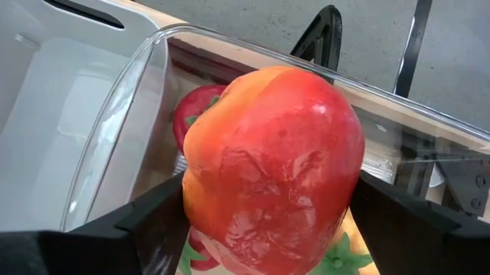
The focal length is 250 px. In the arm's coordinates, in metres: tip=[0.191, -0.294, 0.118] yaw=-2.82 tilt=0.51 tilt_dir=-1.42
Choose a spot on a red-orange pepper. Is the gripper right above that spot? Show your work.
Red-orange pepper: at (272, 168)
Going straight down, the gripper lands at: (272, 181)
Error right in the picture ~ -0.007 m
Error up in the picture ~ 0.004 m
Picture right, in the arm's axes = (cos(yaw), sin(yaw)) = (cos(-2.82), sin(-2.82)) = (-0.949, -0.316)
Picture up, in the arm's axes = (-sin(yaw), cos(yaw)) = (0.316, -0.949)
Move = error right * picture right + error up * picture up = -0.007 * (-0.949, -0.316) + 0.004 * (0.316, -0.949) = (0.008, -0.002) m
Goal = tip + move = (0.191, -0.294) + (0.008, -0.002) = (0.199, -0.296) m
Distance to move = sqrt(0.008**2 + (-0.002)**2) = 0.008 m
Lined up (within 0.02 m)? 0.008 < 0.02, so yes
